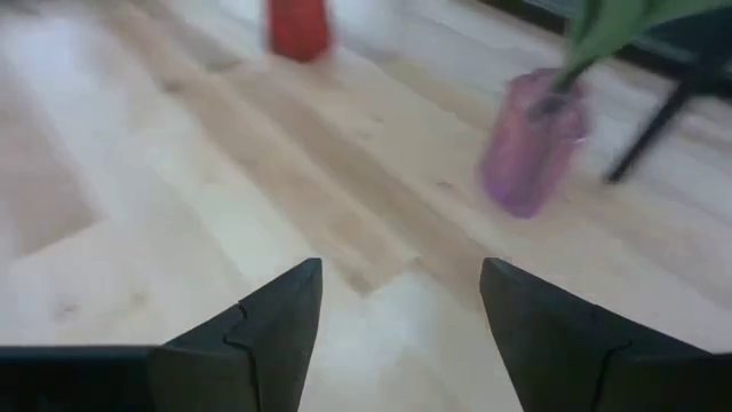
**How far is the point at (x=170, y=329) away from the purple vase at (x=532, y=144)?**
0.218 metres

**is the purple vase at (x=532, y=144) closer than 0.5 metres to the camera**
Yes

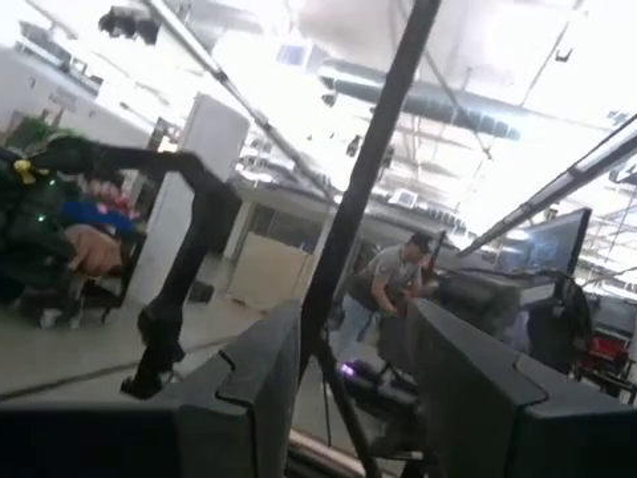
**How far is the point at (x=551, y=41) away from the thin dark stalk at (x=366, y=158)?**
3.077 metres

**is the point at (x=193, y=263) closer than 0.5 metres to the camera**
No

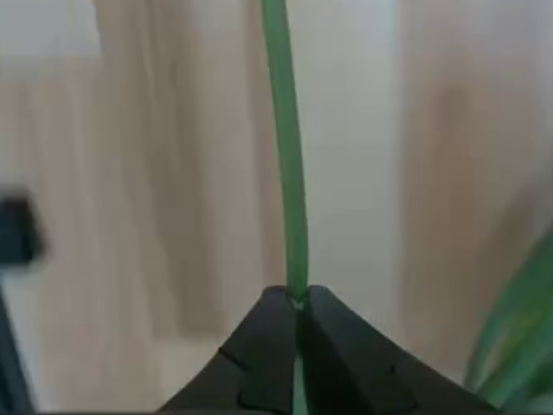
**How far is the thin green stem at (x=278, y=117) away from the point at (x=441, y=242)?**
0.066 metres

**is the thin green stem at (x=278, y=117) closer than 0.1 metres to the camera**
No

